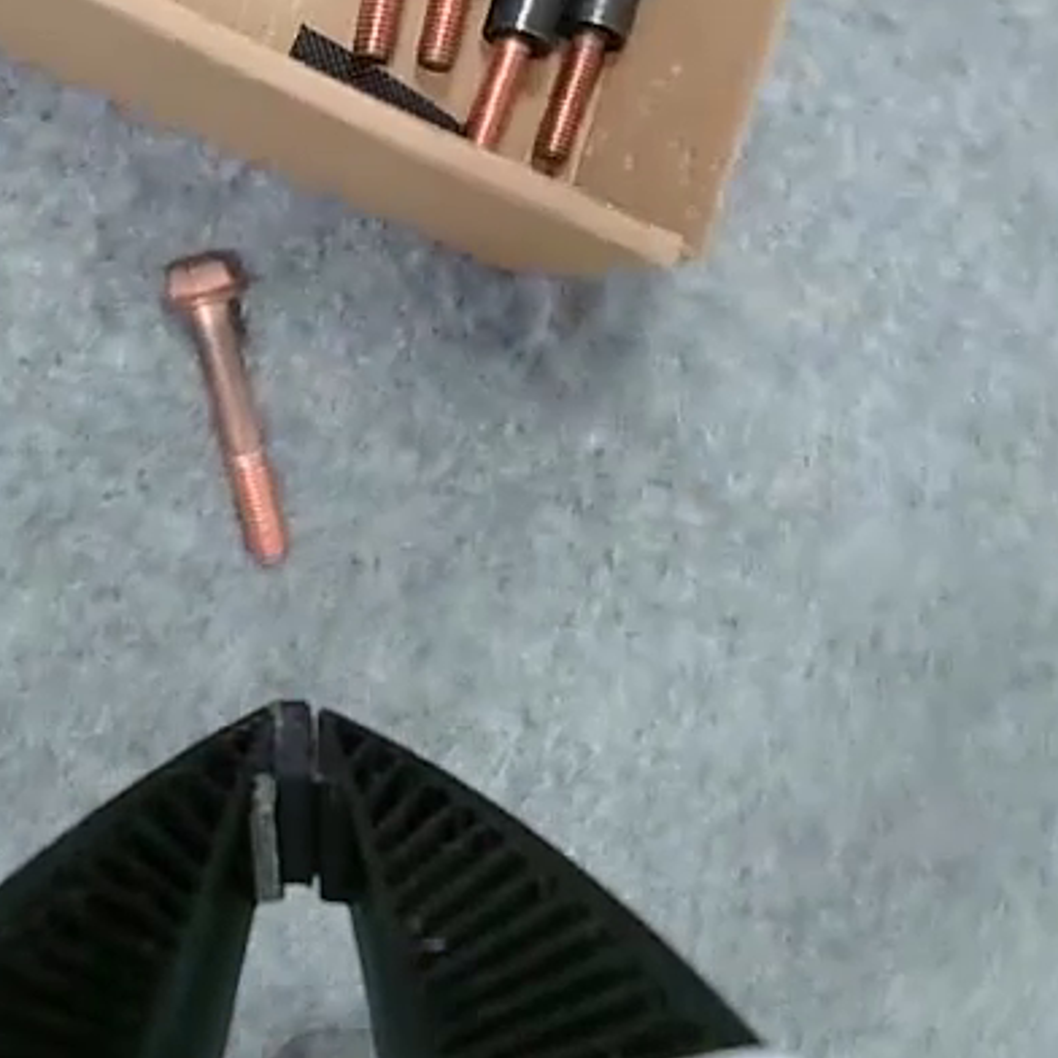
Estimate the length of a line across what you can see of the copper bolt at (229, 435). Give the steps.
True span: about 7.4 cm
Opposite edges: (200, 254), (248, 553)
Span in pixels = sqrt((248 - 200)^2 + (553 - 254)^2) = 303 px
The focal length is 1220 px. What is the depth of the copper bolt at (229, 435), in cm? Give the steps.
Depth = focal length * true span / span in pixels = 1220 * 7.4 / 303 = 29.8 cm
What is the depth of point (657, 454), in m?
0.366
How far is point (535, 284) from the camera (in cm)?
34.0
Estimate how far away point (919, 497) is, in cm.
41.7
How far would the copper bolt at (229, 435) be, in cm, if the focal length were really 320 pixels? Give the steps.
Depth = focal length * true span / span in pixels = 320 * 7.4 / 303 = 7.8 cm
